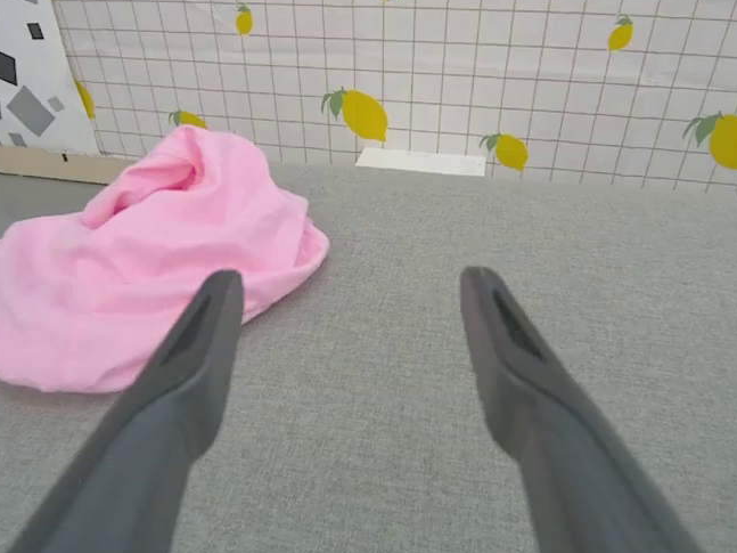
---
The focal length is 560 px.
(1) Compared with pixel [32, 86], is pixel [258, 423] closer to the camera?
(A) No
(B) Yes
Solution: B
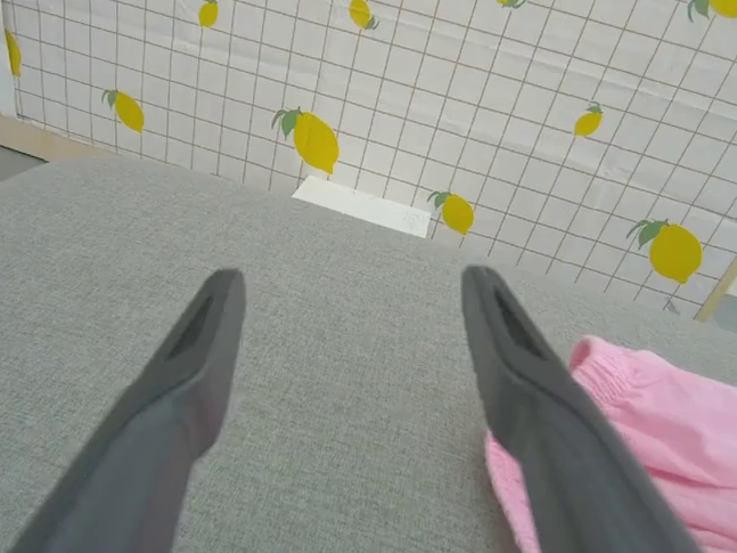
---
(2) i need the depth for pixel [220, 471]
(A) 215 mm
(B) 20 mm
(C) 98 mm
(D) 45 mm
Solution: A
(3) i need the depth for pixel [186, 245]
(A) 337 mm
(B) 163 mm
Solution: A
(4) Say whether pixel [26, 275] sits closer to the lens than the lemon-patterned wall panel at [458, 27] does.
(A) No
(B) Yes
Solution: B
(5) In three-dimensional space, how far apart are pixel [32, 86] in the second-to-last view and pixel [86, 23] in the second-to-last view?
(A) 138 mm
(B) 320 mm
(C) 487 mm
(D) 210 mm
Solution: D
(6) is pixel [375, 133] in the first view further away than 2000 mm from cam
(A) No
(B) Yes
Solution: A
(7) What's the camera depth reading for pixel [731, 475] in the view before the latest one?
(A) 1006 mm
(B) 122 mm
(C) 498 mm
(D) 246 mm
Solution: D
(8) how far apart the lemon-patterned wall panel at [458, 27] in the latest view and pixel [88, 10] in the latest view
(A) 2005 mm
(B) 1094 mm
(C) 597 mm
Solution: C
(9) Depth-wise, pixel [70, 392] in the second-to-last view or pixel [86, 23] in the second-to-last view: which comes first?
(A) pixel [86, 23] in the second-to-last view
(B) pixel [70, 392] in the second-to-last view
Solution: B
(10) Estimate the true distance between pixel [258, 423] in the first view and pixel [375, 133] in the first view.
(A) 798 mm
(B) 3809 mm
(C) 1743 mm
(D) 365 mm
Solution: A
